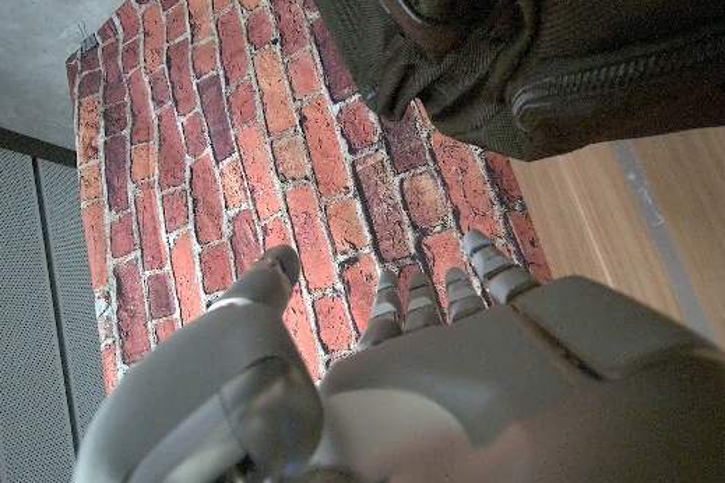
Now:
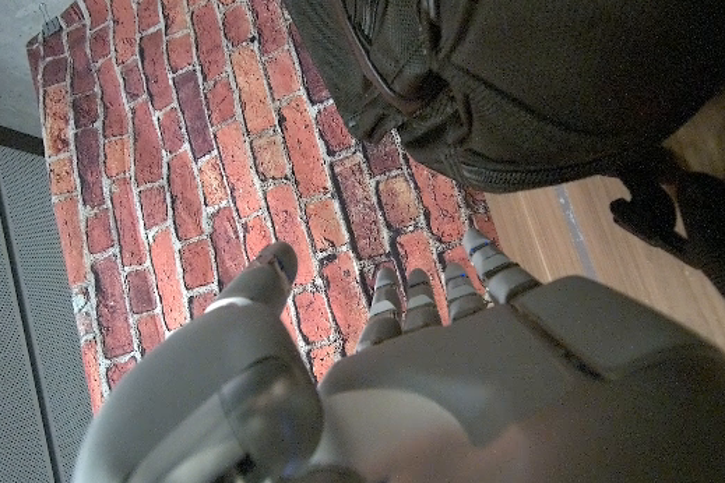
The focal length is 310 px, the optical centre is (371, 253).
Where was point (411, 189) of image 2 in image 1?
[438, 186]
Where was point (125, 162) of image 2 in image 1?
[149, 167]
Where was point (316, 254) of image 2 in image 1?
[336, 257]
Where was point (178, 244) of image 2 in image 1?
[198, 248]
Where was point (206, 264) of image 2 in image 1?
[225, 268]
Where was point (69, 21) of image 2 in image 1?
[104, 37]
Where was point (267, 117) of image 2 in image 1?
[288, 118]
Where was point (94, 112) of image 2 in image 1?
[123, 120]
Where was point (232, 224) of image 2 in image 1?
[252, 226]
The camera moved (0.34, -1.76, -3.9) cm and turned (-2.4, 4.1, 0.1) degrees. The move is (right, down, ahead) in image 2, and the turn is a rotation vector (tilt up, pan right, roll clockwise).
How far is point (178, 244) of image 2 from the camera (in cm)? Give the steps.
In image 1: (198, 248)
Lens distortion: small
Corrected for the turn = (198, 248) rotated by (2.4, -4.1, -0.1) degrees = (167, 235)
Disparity in x = 167 - 178 = -11 px
Pixels from centre = 167 - 371 = -204 px
Depth = (focal length * move right - pixels from centre * move ahead) / disparity = (310 * 0.34 - (-204) * (-3.9)) / (-11) = (105.4 - 795.6) / (-11) = -690.2 / (-11) = 62.7 cm
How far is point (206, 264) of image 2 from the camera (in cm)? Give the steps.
In image 1: (225, 268)
Lens distortion: small
Corrected for the turn = (225, 268) rotated by (2.4, -4.1, -0.1) degrees = (197, 256)
Disparity in x = 197 - 206 = -9 px, too small to triangulate
Depth ~ 61.1 cm
